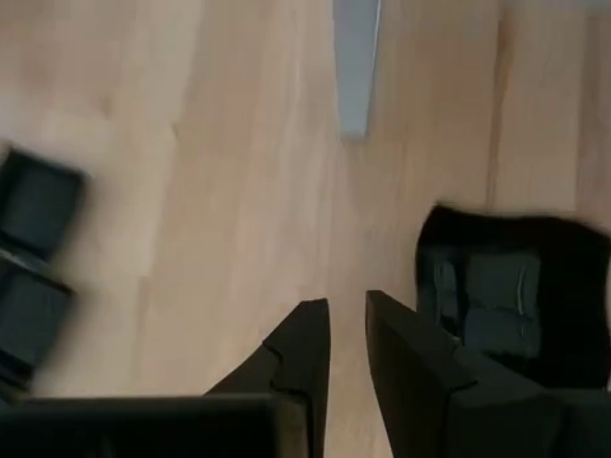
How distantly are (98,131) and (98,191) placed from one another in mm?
40

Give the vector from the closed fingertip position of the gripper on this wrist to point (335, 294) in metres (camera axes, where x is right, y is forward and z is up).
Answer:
(0.007, 0.123, -0.017)

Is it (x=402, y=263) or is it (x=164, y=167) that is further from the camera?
(x=164, y=167)

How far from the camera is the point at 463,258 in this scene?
0.750 feet

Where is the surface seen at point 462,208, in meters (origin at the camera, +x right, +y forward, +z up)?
(0.089, 0.234, 0.012)

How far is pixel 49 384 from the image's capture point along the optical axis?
0.780 ft

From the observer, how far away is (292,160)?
24.9 centimetres

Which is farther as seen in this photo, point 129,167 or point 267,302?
point 129,167

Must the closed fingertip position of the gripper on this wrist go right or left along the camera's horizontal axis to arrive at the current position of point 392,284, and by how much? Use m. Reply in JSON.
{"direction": "right", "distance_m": 0.039}

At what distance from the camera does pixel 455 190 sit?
0.24 m

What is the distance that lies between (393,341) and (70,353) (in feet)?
0.76

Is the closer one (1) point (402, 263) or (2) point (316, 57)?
(1) point (402, 263)

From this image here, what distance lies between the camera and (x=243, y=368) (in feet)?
0.22

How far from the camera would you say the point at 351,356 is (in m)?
0.23

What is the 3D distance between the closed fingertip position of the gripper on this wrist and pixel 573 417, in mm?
76

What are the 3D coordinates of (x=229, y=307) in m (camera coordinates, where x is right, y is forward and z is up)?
(-0.044, 0.236, -0.045)

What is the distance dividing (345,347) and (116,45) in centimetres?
24.4

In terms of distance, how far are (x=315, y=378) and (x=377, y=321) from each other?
0.03 metres

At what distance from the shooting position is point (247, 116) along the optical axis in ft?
0.84

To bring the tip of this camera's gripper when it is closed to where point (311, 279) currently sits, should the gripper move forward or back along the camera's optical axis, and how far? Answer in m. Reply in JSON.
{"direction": "forward", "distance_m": 0.126}

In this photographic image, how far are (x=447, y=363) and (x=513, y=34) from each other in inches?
9.94

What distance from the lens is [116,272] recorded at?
24.6 centimetres

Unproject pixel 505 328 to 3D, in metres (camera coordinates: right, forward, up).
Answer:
(0.107, 0.220, -0.054)

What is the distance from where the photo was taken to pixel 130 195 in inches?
10.01

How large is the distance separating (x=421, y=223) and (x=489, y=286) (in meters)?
0.05
